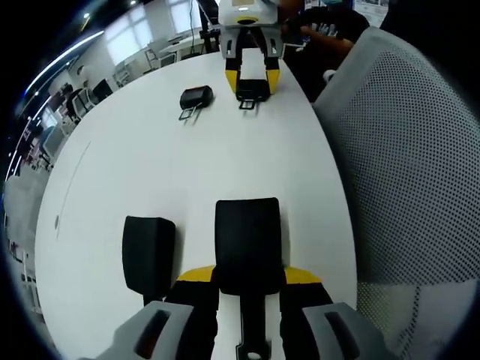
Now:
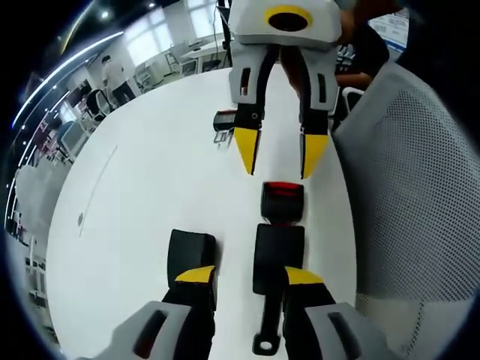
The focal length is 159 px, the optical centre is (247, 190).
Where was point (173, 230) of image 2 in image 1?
[127, 217]
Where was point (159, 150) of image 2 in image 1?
[127, 136]
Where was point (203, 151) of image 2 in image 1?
[169, 131]
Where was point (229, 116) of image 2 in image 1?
[198, 92]
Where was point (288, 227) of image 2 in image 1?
[256, 201]
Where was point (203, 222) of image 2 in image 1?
[163, 205]
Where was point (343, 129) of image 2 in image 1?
[324, 100]
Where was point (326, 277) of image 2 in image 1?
[316, 267]
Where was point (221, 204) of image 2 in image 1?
[183, 183]
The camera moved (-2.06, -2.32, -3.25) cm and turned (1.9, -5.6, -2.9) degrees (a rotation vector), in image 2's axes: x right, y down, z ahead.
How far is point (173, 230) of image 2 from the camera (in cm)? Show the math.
In image 1: (127, 217)
Lens distortion: too large to triangulate
Depth ≈ 16.6 cm
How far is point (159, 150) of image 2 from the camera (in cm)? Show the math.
In image 1: (127, 136)
Lens distortion: too large to triangulate
Depth ≈ 28.8 cm
